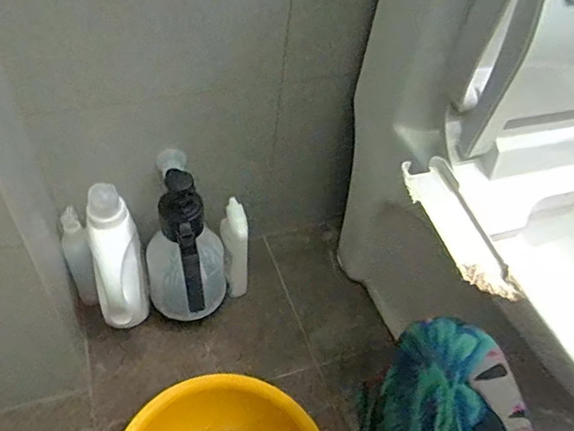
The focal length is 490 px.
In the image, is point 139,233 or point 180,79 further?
point 139,233

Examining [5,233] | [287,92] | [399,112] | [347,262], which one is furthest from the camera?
[347,262]

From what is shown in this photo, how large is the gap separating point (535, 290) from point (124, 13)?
78.6 cm

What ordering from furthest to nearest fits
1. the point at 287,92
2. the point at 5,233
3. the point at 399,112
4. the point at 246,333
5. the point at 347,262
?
the point at 347,262 → the point at 246,333 → the point at 287,92 → the point at 399,112 → the point at 5,233

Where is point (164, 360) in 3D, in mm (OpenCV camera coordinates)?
(-224, 264, 869)

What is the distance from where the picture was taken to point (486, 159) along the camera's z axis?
0.625 m

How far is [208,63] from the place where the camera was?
735 mm

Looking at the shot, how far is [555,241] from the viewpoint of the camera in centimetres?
79.2

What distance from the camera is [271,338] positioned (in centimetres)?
93.9

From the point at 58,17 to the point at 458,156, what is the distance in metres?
0.539

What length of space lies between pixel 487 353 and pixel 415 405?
8.4 cm

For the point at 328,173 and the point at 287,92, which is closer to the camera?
the point at 287,92

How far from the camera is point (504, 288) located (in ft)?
1.732

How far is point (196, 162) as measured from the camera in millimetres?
849

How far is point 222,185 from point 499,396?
59.9 cm

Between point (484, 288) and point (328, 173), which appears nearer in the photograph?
point (484, 288)

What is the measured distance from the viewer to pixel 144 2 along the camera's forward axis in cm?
63.7

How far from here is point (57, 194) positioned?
0.789 meters

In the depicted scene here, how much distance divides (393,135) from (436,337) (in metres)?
0.350

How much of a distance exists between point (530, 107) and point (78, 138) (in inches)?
27.02

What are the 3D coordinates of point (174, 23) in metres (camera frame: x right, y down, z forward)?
(-0.158, -0.269, 0.670)

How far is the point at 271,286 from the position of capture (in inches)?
38.72

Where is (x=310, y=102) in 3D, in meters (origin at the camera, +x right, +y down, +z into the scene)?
(0.039, -0.195, 0.841)
